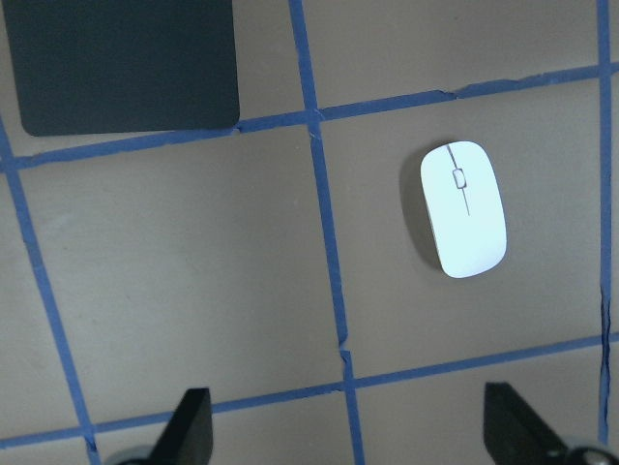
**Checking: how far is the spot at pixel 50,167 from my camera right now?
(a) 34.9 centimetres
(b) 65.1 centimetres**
(a) 34.9 centimetres

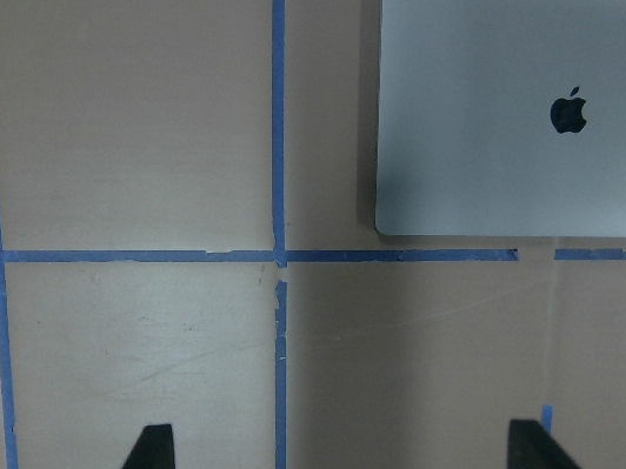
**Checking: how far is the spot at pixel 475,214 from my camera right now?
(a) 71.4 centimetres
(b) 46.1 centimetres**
(b) 46.1 centimetres

